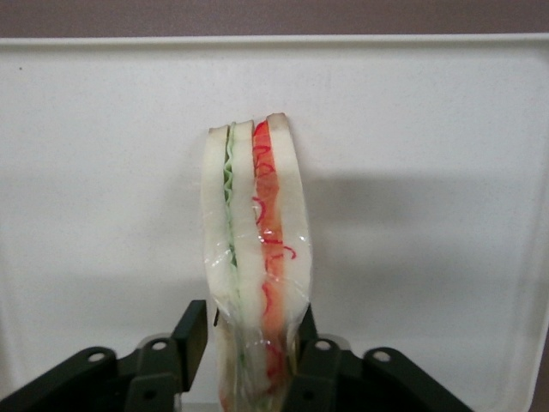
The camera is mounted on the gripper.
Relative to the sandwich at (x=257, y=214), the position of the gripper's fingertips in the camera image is lower.
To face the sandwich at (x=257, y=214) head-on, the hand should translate 4 millimetres to the right and 53 millimetres up.
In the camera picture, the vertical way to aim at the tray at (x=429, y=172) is up.
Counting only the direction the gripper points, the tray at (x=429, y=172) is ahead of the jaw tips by 49 millimetres.
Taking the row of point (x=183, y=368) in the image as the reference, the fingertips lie above it.
